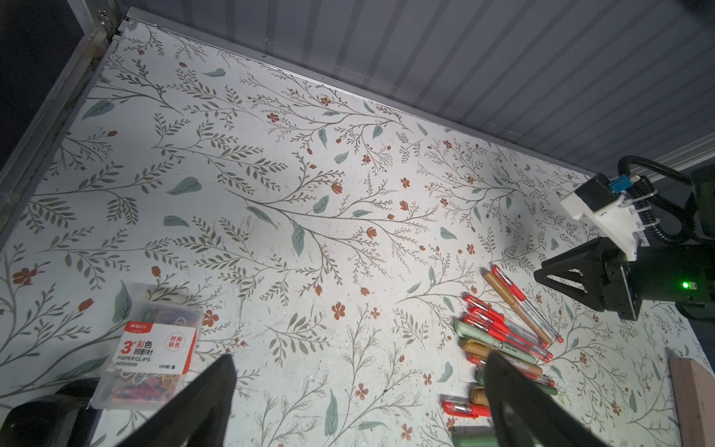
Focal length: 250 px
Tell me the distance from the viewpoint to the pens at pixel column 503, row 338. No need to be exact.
34 centimeters
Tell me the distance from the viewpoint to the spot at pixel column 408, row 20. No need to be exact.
37 centimeters
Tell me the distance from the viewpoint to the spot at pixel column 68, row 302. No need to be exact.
20 centimeters
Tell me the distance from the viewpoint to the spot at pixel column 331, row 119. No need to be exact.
39 centimeters
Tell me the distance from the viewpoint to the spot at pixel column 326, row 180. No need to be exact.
34 centimeters
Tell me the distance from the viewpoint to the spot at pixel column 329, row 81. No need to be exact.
43 centimeters
